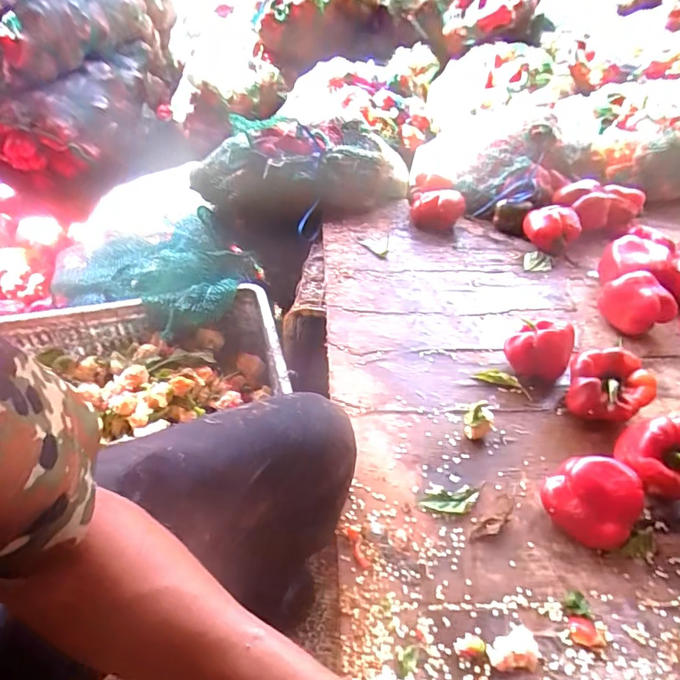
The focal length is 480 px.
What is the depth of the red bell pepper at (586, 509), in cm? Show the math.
Edges: (541, 501), (645, 501)
True span ≈ 11.1 cm
Span in the image = 645 − 541 = 104 px
Depth = focal length × true span / span in the image = 480 × 11.1 / 104 = 51.2 cm
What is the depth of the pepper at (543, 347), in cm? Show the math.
Edges: (503, 351), (573, 351)
True span ≈ 9.9 cm
Span in the image = 573 − 503 = 70 px
Depth = focal length × true span / span in the image = 480 × 9.9 / 70 = 67.9 cm
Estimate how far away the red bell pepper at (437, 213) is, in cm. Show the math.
Edges: (409, 210), (464, 210)
True span ≈ 11.4 cm
Span in the image = 464 − 409 = 55 px
Depth = focal length × true span / span in the image = 480 × 11.4 / 55 = 99.5 cm
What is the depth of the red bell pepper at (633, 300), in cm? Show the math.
Edges: (605, 321), (667, 289)
True span ≈ 10.9 cm
Span in the image = √((667 − 605)² + (321 − 289)²) = 70 px
Depth = focal length × true span / span in the image = 480 × 10.9 / 70 = 74.7 cm
